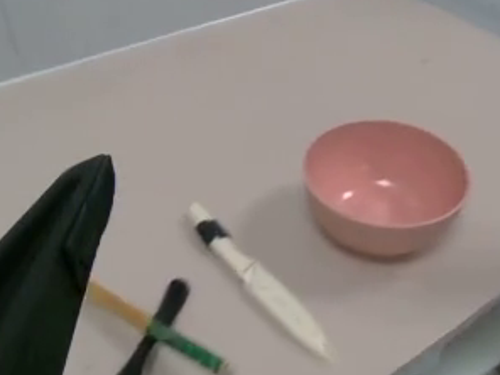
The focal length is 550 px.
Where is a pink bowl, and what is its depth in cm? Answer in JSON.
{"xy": [384, 171], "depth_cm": 55.0}
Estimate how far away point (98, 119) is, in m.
0.68
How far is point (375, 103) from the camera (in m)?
0.71
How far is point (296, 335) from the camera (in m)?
0.43
